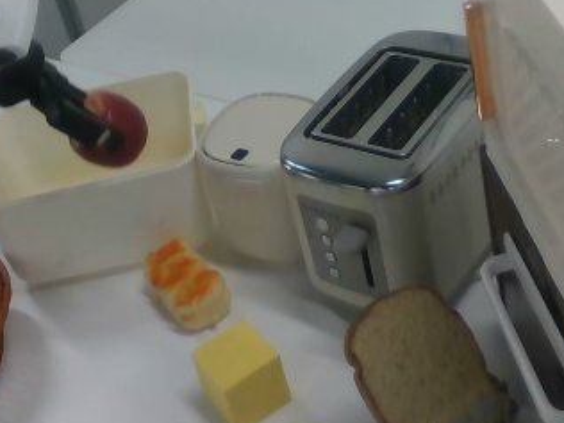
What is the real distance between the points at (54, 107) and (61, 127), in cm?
2.0
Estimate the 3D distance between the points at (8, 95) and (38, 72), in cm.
3.6
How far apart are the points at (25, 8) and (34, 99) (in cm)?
11.0
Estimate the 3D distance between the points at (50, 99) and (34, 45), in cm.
5.4
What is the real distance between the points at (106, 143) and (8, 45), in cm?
18.5
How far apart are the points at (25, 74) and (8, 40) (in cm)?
7.9
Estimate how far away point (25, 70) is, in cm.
102.2
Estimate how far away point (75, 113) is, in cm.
103.2
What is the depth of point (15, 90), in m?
1.023
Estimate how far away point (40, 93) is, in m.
1.038
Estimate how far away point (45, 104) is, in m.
1.040
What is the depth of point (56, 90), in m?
1.057
